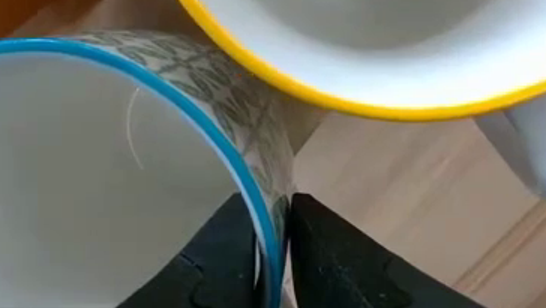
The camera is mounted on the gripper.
Guess how far the spot at [156, 161] is from the lens. No need to be exact.
Answer:
16 cm.
i need the depth for the spot at [540, 247]
No need to be exact.
Answer:
23 cm.
closer one? the spot at [332, 274] / the spot at [453, 149]
Answer:
The spot at [332, 274].
the depth at the spot at [260, 257]? No need to be exact.
Answer:
9 cm.
For this image, is the spot at [75, 150] less than 10 cm away from the camera? (Y/N)
Answer:
N.
How far from the camera would you say the spot at [260, 65] is? No need to be exact.
Answer:
7 cm.
